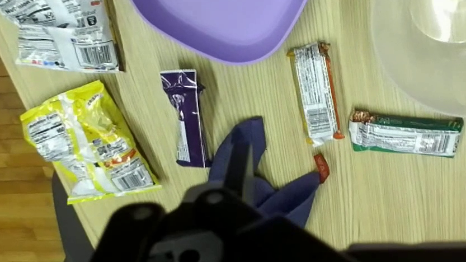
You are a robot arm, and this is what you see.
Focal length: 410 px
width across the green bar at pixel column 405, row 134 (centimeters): 4.4
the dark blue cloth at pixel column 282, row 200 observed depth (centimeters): 53.9
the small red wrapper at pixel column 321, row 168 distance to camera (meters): 0.510
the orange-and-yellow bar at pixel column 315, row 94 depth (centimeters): 46.0
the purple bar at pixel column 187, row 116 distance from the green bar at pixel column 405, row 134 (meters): 0.254
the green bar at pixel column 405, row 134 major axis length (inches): 5.0
